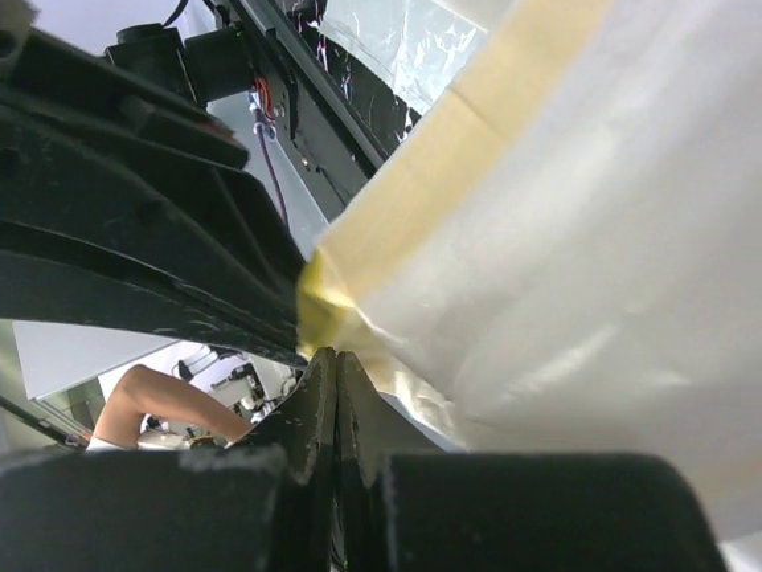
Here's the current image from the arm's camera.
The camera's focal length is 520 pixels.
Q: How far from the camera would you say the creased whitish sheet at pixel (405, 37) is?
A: 11.4 in.
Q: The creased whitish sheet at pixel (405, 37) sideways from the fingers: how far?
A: Right 1.5 in.
